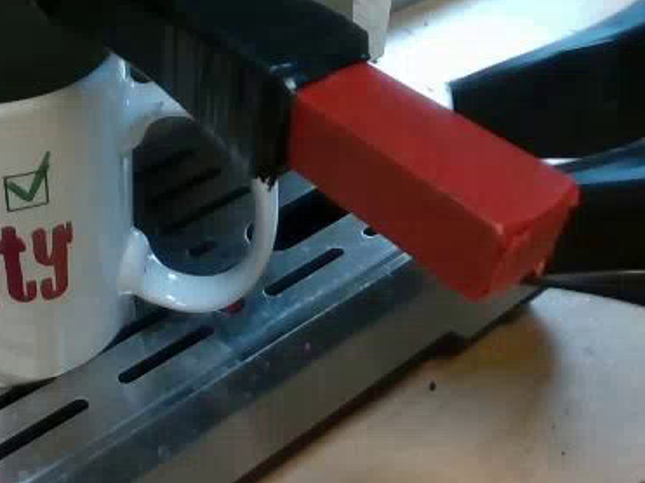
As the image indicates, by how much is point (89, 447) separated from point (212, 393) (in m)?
0.042

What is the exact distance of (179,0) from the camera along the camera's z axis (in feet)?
0.633

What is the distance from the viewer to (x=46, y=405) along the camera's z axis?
300 millimetres

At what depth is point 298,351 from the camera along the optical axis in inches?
13.22

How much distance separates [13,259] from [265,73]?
12.4 cm

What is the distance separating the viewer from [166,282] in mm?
321

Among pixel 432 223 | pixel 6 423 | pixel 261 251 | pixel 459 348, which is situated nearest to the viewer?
pixel 432 223

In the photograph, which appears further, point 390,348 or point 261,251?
point 390,348

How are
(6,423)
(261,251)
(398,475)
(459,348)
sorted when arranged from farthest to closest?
(459,348)
(398,475)
(261,251)
(6,423)

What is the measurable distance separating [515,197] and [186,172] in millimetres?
248

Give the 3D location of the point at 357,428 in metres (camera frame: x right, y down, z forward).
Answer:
(0.013, 0.068, 0.381)

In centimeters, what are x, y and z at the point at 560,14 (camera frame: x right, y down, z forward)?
(14.2, -13.5, 65.9)

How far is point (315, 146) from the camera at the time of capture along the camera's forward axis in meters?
0.180

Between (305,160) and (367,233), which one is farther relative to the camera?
(367,233)

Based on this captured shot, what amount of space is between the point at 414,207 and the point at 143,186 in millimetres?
235

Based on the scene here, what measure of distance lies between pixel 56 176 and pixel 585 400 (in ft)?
0.756

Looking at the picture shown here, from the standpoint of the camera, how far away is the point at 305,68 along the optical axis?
7.15 inches

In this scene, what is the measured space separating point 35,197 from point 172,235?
4.12 inches

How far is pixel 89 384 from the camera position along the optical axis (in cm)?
30.8

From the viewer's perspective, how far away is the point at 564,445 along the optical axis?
1.263 ft

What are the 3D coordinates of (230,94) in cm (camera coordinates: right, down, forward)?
(-1.6, -2.5, 18.6)

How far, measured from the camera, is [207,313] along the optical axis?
33.8 cm

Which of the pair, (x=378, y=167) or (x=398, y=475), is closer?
(x=378, y=167)
